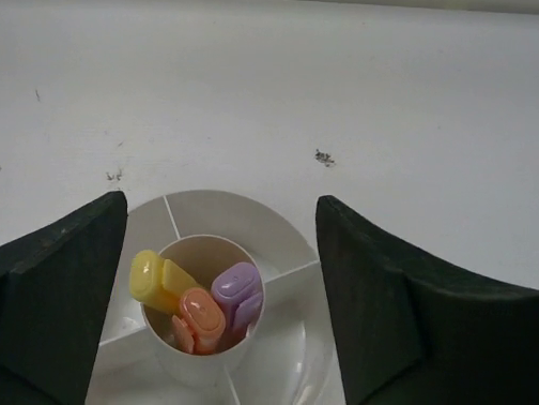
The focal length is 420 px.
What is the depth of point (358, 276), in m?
0.098
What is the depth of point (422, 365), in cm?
6.6
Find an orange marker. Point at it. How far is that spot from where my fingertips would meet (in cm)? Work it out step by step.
Where the fingertips would meet: at (218, 202), depth ≈ 14.9 cm
Orange marker: at (199, 329), depth ≈ 19.0 cm
Forward = object depth − fingertip depth = 19.0 − 14.9 = 4.1 cm
Right of the fingertips ≈ -1.0 cm
Down from the fingertips ≈ 6.3 cm
Distance = √(forward² + right² + down²) = √(4.1² + (-1.0)² + 6.3²) = 7.6 cm
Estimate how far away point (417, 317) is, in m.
0.067
